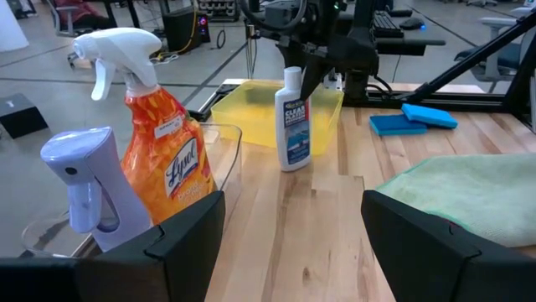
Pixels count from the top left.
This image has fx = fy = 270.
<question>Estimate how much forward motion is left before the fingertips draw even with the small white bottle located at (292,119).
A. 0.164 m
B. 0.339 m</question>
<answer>B</answer>
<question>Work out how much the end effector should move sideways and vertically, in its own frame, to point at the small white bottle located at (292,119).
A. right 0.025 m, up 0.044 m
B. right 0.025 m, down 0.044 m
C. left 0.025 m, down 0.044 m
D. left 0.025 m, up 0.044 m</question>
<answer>B</answer>
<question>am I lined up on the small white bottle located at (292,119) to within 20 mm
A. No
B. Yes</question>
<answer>A</answer>
